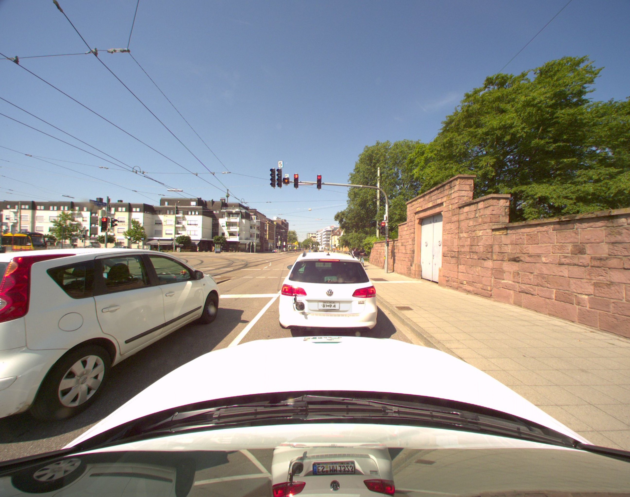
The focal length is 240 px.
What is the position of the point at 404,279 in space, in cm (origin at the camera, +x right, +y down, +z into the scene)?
(404, 151, 1118)

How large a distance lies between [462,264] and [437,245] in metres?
2.38

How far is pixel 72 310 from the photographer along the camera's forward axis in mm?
2196

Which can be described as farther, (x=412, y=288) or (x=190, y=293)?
(x=412, y=288)

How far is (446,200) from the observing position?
8.66 metres

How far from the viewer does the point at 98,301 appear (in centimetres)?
244

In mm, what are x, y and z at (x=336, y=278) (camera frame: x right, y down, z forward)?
(271, 500, 3789)

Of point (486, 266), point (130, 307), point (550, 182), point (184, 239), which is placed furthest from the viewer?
point (184, 239)

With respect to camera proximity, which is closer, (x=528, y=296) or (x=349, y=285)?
(x=349, y=285)

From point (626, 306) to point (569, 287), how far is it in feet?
2.83

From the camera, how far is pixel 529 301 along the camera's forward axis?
5.25 m

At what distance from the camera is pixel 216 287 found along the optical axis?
16.4 ft

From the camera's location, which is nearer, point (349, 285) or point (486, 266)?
point (349, 285)

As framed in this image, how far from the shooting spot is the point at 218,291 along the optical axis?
202 inches

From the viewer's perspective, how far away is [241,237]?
70945 millimetres

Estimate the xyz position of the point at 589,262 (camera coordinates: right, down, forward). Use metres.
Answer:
(4.69, 0.27, 4.10)

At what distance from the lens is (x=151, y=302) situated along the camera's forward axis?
3150 mm

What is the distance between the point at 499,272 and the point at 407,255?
6.37 metres

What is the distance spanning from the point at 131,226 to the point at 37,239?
20.7m

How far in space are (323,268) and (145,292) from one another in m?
2.48

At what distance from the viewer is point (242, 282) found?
1042 cm

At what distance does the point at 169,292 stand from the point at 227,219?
232 feet

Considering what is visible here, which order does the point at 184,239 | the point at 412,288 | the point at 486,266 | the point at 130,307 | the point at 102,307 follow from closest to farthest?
1. the point at 102,307
2. the point at 130,307
3. the point at 486,266
4. the point at 412,288
5. the point at 184,239
